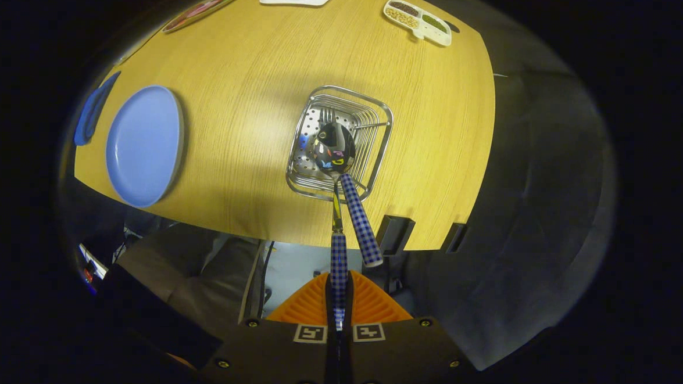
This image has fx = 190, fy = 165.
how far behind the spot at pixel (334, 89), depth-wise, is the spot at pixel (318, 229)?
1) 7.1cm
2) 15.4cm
2) 15.4cm
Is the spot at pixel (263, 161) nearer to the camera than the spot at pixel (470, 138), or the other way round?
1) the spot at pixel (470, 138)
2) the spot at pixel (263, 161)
2) the spot at pixel (263, 161)
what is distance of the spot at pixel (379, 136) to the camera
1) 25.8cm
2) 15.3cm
1) 25.8cm
